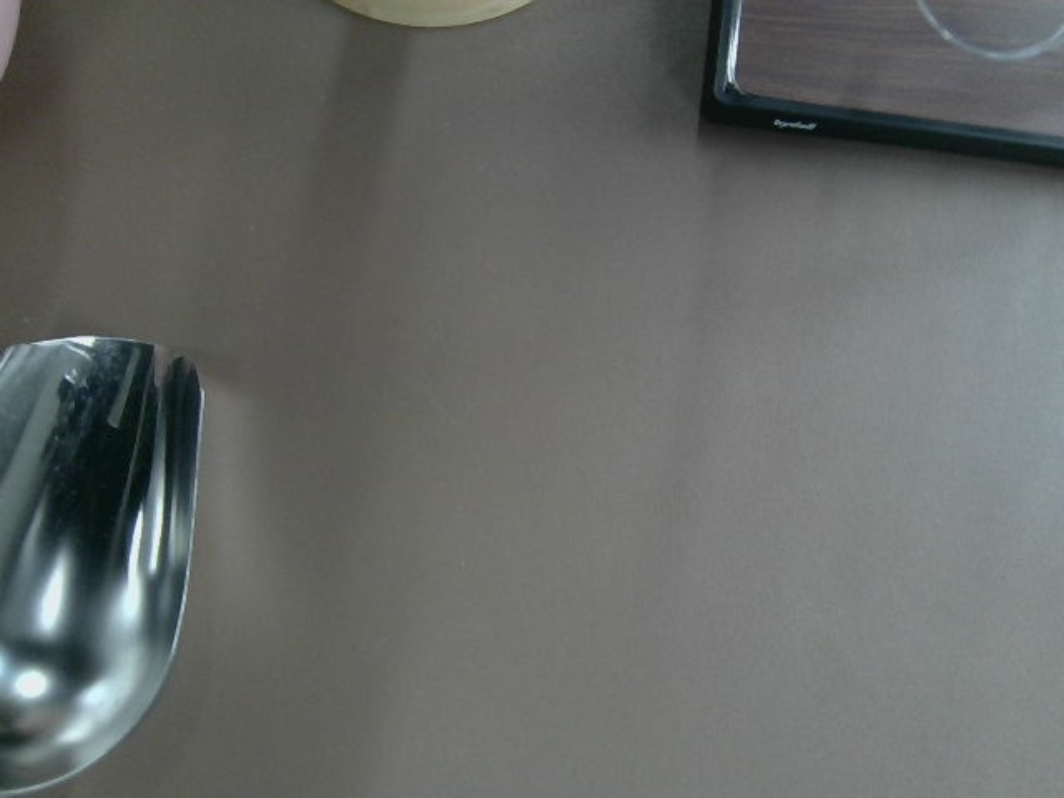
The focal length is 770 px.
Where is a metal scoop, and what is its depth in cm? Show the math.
Pixel: (97, 411)
Edges: (101, 338), (101, 755)
Size in the image = 755 - 338 = 417 px
True size ≈ 13.8 cm
Depth = focal length · true size / size in the image = 770 · 13.8 / 417 = 25.5 cm
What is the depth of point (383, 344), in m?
0.286
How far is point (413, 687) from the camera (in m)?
0.280
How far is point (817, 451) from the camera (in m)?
0.290
